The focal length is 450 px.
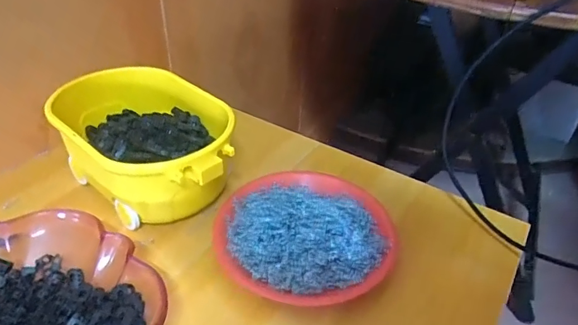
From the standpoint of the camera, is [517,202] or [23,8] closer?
[23,8]

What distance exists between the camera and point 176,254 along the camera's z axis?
0.495 m

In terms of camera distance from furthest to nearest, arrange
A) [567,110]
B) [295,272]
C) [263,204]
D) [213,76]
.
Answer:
[213,76]
[567,110]
[263,204]
[295,272]

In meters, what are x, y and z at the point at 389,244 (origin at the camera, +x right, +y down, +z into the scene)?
(0.107, 0.087, 0.473)

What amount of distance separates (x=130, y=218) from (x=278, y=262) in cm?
17.9

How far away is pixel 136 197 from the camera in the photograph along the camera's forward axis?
1.563 ft

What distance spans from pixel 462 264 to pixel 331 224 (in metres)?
0.169

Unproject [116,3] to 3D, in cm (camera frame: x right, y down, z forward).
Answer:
(-26.2, -24.1, 67.7)

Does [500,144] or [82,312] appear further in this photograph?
[500,144]

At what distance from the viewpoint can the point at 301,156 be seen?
0.634m

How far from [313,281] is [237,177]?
0.689 ft

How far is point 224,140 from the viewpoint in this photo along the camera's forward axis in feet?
1.613

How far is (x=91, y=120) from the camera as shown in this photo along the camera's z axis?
61.2 centimetres

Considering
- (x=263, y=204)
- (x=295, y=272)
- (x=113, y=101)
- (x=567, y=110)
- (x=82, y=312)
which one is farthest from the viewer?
(x=567, y=110)

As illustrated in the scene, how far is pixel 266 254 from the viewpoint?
1.533 ft

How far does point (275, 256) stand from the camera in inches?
18.39

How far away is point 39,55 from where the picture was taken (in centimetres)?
63.8

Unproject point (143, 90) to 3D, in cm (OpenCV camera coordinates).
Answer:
(-19.7, -9.8, 60.6)

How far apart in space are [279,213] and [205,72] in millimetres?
1100

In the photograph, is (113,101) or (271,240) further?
(113,101)

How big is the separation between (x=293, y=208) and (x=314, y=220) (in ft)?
0.108

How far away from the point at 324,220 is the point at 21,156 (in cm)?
44.3

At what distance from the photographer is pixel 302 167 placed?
62.2 centimetres
